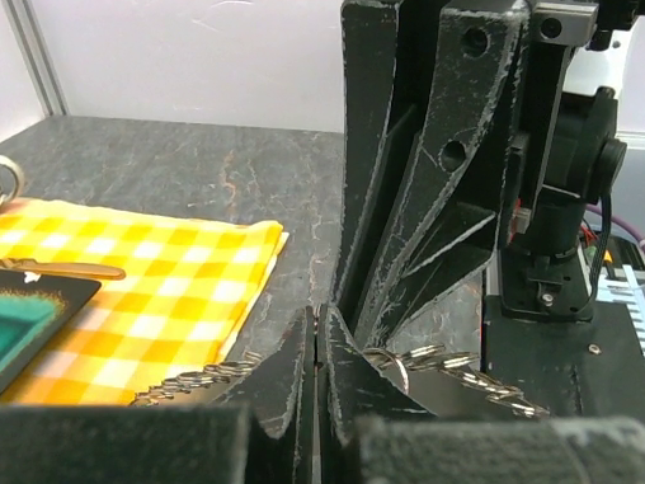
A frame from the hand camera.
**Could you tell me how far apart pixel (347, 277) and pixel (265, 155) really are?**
around 523 millimeters

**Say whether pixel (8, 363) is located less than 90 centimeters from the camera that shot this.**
yes

